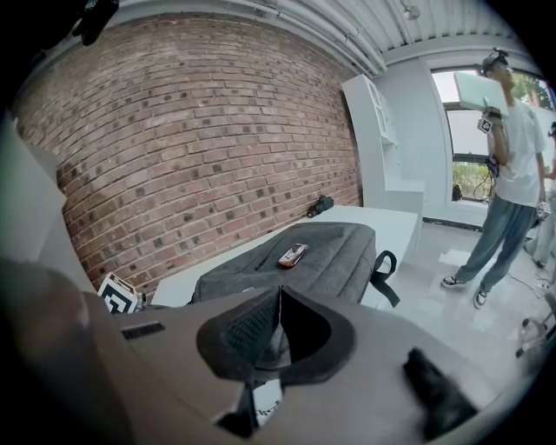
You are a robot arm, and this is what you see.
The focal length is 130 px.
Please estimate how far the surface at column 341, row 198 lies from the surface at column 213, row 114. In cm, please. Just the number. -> 115.5
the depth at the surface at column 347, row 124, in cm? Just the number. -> 109.3
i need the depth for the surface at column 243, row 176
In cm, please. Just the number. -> 63.8
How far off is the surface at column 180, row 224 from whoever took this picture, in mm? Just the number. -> 507
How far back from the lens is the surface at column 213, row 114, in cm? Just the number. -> 49.1
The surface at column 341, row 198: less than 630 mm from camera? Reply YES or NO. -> NO
